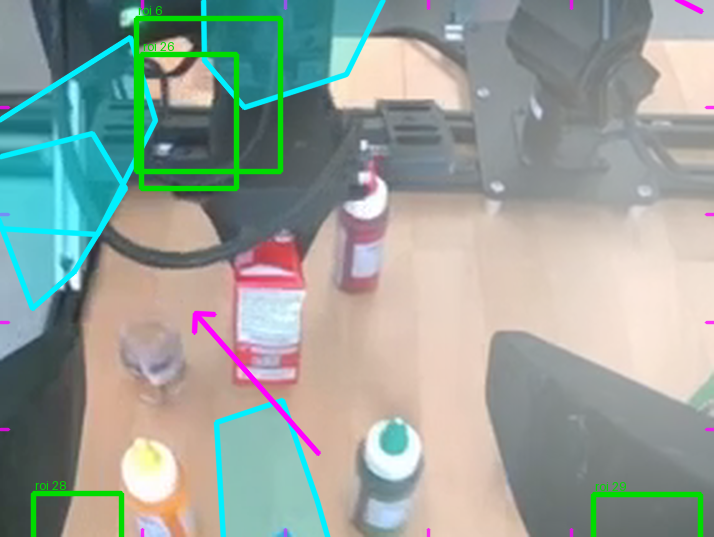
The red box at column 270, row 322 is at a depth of 19 inches.
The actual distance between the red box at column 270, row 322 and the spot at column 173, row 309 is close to 6 inches.
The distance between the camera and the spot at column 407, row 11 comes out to 85 inches.
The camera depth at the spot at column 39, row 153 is 26 inches.
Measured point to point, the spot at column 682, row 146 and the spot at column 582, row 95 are 6 inches apart.
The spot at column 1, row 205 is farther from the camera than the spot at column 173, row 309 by 44 inches.
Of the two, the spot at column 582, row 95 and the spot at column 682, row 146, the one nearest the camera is the spot at column 582, row 95.
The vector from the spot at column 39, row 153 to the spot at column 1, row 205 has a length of 46 inches.
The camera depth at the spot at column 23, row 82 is 76 inches.
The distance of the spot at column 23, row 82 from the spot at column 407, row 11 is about 39 inches.
